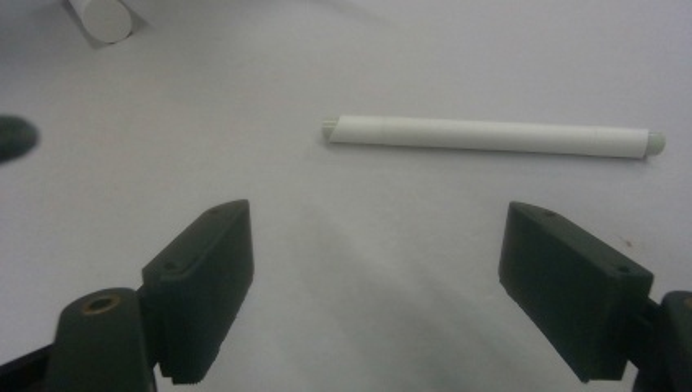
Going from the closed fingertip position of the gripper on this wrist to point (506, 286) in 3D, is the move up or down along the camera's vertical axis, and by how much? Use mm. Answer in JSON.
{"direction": "down", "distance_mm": 18}

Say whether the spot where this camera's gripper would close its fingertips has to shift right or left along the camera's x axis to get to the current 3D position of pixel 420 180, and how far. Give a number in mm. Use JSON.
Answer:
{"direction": "right", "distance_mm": 24}

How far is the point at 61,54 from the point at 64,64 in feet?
0.04

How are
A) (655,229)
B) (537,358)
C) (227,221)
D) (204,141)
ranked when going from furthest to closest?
(204,141)
(655,229)
(537,358)
(227,221)

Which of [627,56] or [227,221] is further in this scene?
[627,56]

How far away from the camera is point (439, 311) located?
0.13 meters

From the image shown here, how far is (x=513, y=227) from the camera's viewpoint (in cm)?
9.1

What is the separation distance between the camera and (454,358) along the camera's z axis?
117mm

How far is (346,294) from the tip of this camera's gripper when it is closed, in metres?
0.04

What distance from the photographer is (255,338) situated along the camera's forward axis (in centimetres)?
12.5

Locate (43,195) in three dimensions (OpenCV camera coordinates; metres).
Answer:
(-0.141, 0.000, 0.164)

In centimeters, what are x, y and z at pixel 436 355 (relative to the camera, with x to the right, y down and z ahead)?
(3.1, 5.3, 11.8)

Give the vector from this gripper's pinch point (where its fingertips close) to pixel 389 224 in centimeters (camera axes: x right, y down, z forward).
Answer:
(0.9, 0.5, 3.3)

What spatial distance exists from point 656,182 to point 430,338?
0.390 ft

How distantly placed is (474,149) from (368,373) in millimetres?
106

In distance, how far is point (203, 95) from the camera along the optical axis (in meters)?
0.20

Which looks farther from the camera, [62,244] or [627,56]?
[627,56]

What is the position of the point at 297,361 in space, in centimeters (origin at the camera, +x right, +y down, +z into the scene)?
(-1.6, 5.6, 12.0)

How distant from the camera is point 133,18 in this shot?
24.2 centimetres

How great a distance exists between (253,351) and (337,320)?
0.03 meters

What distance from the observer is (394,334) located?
12.3cm

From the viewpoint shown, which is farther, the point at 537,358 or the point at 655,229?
the point at 655,229

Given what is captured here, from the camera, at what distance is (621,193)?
0.479ft

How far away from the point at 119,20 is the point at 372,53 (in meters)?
0.16

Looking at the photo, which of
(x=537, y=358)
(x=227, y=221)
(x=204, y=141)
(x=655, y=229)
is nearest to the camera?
(x=227, y=221)

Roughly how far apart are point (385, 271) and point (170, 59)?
183 mm

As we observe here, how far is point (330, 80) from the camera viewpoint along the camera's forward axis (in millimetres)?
195
